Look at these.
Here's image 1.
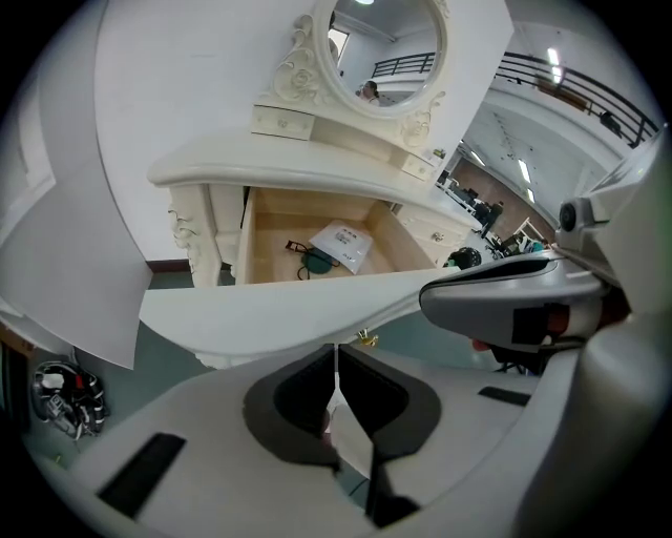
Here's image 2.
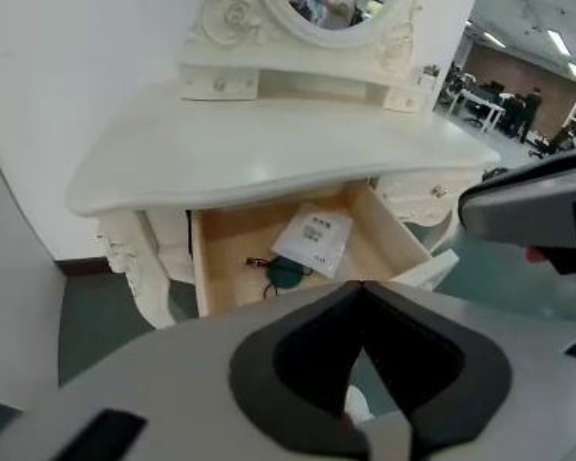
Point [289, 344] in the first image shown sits 106mm from the camera.
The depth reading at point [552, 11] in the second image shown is 877mm.
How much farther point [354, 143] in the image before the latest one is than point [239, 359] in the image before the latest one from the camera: 414mm.
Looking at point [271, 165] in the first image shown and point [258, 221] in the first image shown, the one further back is point [258, 221] in the first image shown.
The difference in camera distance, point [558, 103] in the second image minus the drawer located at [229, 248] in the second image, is 1812mm.
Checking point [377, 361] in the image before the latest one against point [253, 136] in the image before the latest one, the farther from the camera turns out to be point [253, 136] in the image before the latest one.
